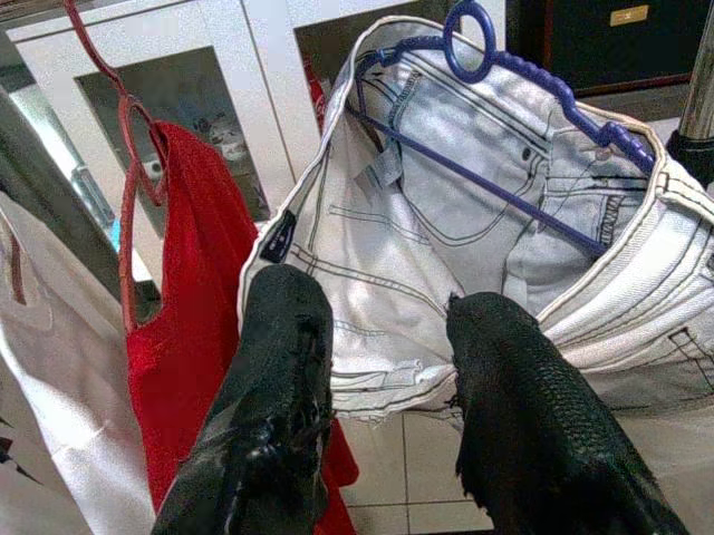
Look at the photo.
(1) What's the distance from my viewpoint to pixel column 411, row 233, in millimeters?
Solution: Somewhere near 388 millimeters.
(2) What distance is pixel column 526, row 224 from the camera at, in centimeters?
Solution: 30.9 centimeters from the camera.
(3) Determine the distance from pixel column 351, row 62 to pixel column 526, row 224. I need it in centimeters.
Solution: Approximately 16.2 centimeters.
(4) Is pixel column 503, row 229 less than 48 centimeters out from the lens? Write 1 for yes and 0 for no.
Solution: 1
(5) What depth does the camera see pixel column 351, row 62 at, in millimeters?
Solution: Approximately 308 millimeters.
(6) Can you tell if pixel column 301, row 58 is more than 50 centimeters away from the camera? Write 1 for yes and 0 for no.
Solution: 1
